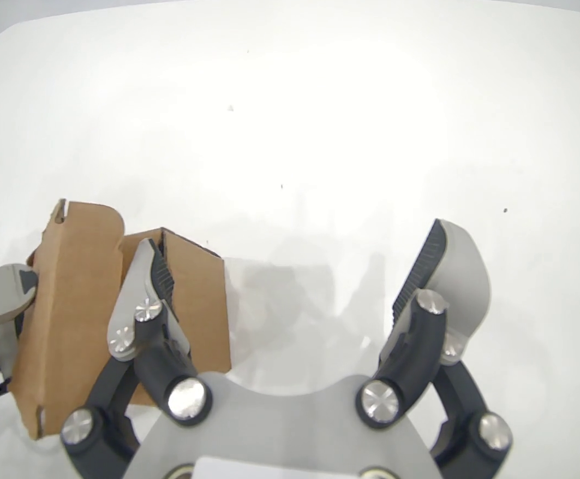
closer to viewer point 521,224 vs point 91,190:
point 521,224
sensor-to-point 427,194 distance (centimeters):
21
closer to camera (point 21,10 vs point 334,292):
point 334,292
